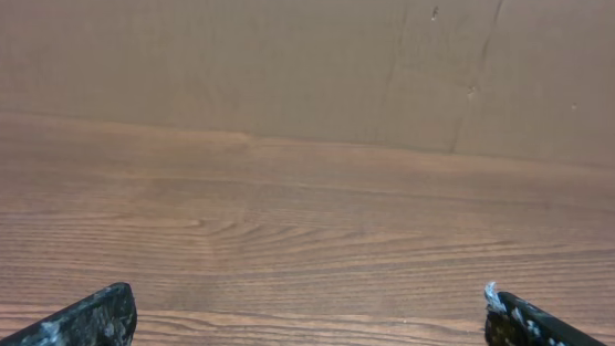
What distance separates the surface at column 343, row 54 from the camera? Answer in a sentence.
The camera is 57.3 centimeters from the surface at column 343, row 54.
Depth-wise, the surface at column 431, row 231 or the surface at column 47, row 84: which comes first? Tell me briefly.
the surface at column 431, row 231
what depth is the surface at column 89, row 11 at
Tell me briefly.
Somewhere near 53.4 centimeters.
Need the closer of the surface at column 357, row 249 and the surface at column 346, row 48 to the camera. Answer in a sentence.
The surface at column 357, row 249 is in front.
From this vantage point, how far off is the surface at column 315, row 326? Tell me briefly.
29.2 centimeters or so.
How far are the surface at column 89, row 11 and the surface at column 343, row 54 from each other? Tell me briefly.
Somewhere around 38.2 centimeters.
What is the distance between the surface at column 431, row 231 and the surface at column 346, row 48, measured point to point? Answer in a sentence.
That's roughly 31.5 centimeters.
